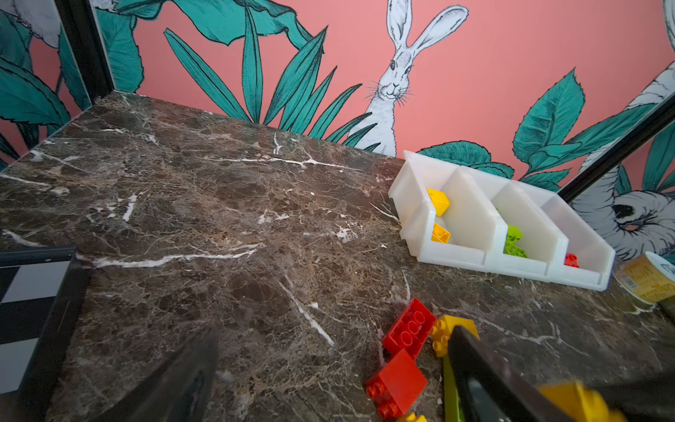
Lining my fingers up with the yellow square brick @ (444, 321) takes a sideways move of 12.6 centimeters to the right.
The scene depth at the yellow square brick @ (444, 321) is 26.4 centimeters.
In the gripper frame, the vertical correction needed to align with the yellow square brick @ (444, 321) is 14.0 centimeters down.
